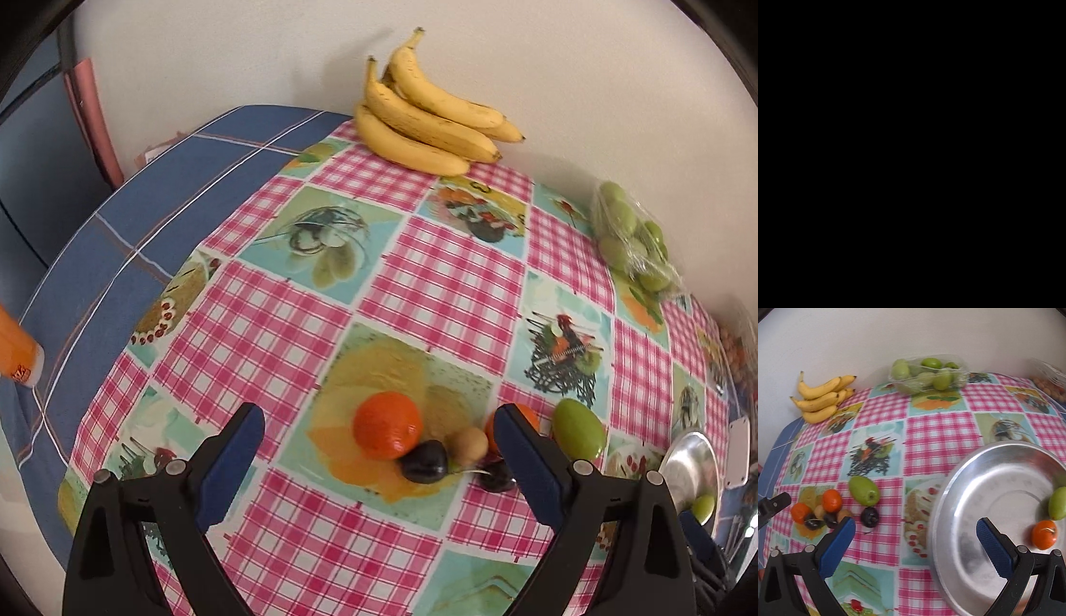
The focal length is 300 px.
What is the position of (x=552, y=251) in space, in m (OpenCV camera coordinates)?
(0.194, -0.066, 0.284)

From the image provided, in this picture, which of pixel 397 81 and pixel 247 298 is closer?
pixel 247 298

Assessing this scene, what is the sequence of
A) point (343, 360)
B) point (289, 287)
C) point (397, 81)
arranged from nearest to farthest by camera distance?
point (343, 360) < point (289, 287) < point (397, 81)

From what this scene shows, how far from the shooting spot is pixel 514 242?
0.280 m

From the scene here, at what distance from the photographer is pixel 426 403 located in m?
0.191

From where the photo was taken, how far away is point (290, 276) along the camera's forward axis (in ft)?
0.769

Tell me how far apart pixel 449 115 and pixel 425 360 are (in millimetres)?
284

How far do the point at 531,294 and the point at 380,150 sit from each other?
0.243 meters

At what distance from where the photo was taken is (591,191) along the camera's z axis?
33.7 centimetres

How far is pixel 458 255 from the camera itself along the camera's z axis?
0.263 meters

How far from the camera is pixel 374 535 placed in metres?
0.142

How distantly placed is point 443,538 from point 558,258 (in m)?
0.290

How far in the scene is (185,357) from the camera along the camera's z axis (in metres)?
0.189

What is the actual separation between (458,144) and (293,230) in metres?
0.209

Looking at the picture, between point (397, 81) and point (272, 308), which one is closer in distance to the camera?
point (272, 308)

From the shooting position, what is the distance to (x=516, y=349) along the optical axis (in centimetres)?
22.0

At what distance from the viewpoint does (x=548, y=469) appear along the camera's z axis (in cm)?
6.5

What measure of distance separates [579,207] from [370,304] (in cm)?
36.7

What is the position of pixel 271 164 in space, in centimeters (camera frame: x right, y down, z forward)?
(-13.5, -18.5, 32.5)

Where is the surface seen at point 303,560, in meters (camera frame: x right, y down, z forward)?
(-0.047, 0.155, 0.127)

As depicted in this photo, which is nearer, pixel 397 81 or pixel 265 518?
pixel 265 518

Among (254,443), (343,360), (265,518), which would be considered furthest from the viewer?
(343,360)

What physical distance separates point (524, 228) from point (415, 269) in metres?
0.153
